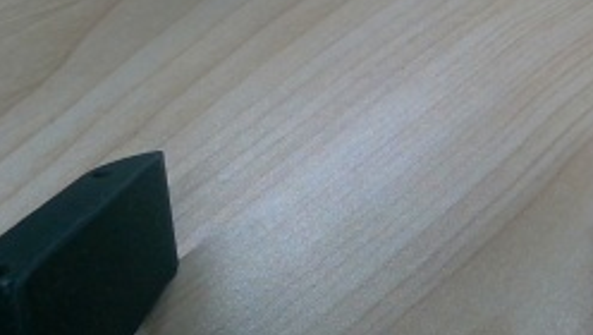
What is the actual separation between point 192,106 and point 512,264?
0.221 ft

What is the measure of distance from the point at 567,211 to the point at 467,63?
0.038m

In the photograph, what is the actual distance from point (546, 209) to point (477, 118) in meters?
0.022

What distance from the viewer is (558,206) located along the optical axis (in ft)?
0.277

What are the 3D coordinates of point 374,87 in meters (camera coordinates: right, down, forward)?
(0.016, -0.016, 0.104)

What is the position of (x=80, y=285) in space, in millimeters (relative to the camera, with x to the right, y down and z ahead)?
(-24, 13, 62)

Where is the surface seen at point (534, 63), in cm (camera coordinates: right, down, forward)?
(5.0, -2.2, 10.3)

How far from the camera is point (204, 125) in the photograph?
0.104m

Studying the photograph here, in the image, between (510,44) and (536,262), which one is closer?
(536,262)

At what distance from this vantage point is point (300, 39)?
11.5 centimetres

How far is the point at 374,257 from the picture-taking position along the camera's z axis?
84mm

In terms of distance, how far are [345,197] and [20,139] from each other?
0.064 m

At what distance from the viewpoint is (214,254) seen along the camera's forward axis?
8.8 cm

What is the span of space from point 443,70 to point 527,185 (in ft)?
0.101

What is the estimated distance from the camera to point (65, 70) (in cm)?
11.7

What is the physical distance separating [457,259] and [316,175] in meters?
0.029

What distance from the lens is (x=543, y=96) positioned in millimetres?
98

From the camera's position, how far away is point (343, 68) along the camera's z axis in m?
0.108

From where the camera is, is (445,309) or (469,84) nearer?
(445,309)

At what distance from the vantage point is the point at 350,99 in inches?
4.07
